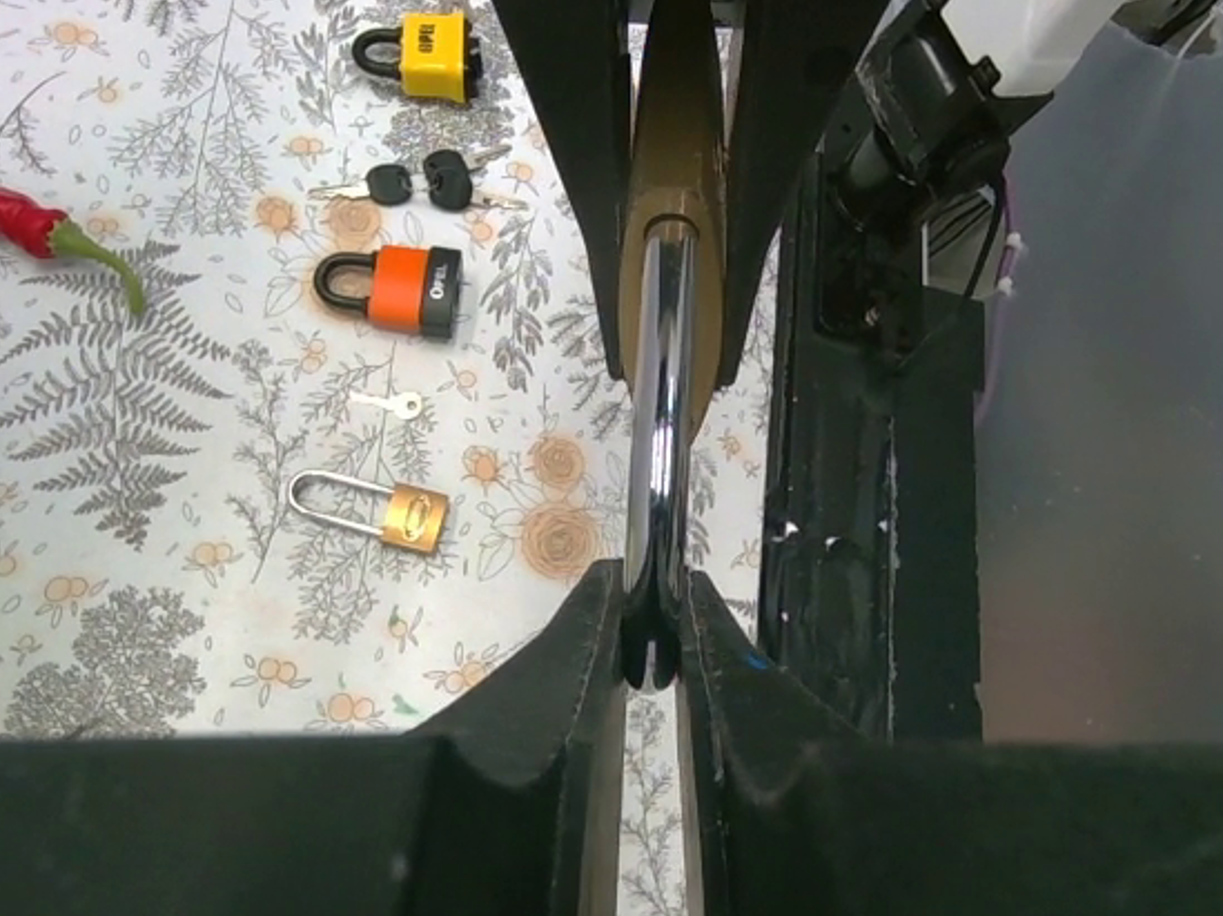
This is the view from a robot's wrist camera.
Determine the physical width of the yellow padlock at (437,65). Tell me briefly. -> 4.5 cm or so.
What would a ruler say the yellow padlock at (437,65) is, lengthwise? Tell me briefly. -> Estimated 6.7 cm.
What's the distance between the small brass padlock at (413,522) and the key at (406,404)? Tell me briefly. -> Around 6.5 cm, point to point.
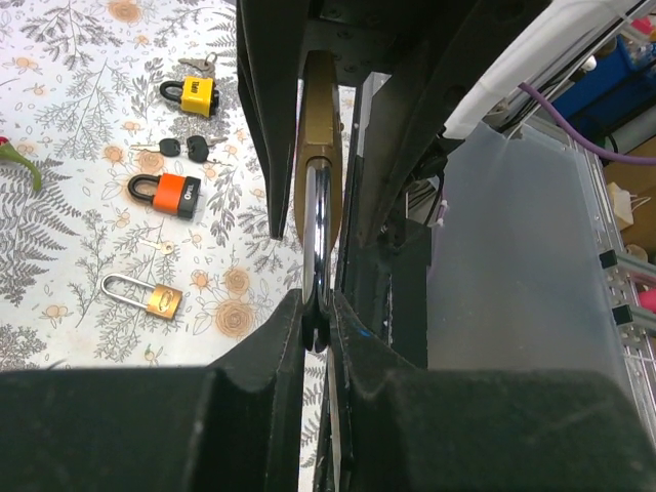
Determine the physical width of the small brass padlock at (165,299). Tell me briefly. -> 2.5 cm or so.
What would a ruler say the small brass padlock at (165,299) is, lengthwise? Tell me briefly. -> Estimated 7.6 cm.
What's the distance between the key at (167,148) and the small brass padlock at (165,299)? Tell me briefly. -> Around 18.6 cm, point to point.
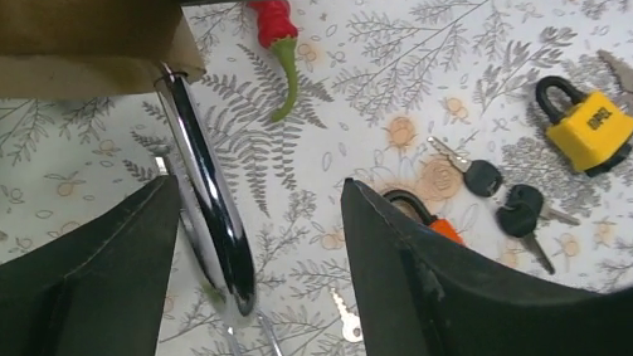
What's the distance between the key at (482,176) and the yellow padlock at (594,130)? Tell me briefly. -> Around 7.8 cm, point to point.
